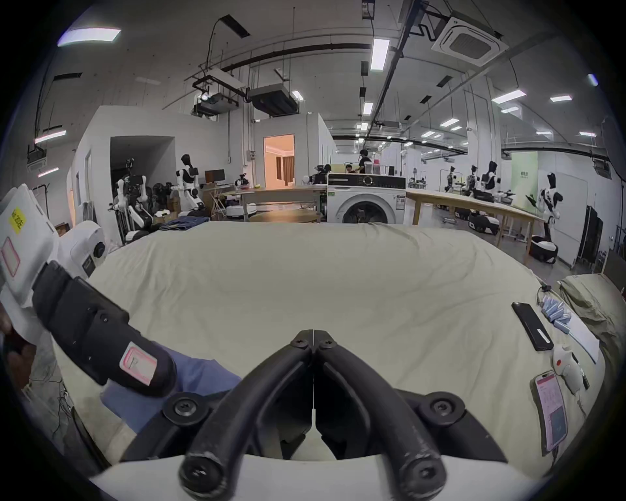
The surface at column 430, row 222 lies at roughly 3.64 m from the camera.
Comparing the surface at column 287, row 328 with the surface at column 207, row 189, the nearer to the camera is the surface at column 287, row 328.
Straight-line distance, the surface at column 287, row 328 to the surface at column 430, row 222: 4.39 m.
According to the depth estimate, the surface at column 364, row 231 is 0.82 m from the camera.
